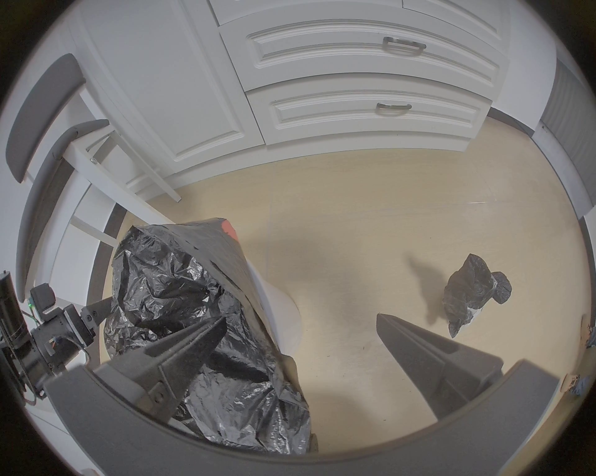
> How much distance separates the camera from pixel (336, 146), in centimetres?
roughly 49.4 centimetres
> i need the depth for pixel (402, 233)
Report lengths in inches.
roughly 14.2 inches
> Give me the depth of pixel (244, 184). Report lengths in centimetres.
roughly 53.1 centimetres
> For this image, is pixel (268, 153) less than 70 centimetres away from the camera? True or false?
true
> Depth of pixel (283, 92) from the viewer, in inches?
roughly 12.7 inches
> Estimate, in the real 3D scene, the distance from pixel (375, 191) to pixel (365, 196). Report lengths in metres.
roughly 0.037 metres
